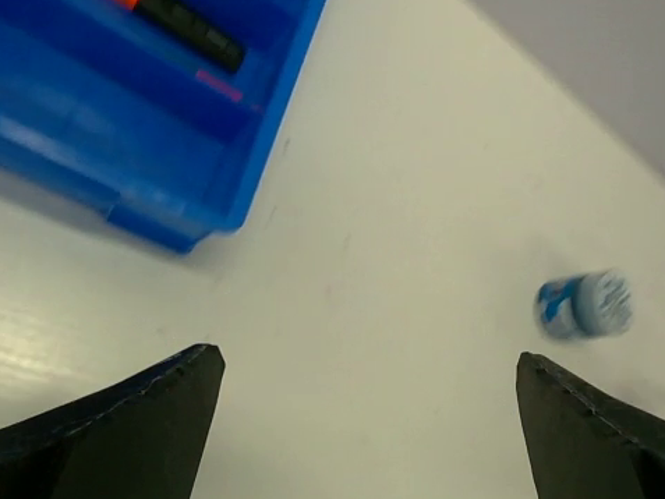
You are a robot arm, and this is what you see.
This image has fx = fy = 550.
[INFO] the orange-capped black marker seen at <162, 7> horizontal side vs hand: left
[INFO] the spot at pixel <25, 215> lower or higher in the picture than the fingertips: higher
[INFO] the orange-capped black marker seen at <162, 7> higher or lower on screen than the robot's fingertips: higher
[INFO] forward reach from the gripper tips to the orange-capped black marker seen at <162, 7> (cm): 28.9
